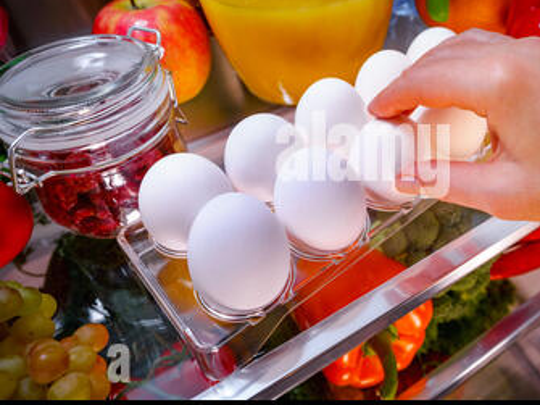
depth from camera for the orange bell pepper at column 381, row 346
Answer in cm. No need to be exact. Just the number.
41

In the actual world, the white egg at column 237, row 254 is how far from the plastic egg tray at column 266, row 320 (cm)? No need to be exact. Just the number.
4

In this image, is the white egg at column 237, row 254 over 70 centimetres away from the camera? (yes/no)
No

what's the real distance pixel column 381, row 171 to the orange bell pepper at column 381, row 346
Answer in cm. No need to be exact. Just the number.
14

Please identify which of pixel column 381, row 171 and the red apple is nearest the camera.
pixel column 381, row 171

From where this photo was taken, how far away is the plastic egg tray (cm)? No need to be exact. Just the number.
31

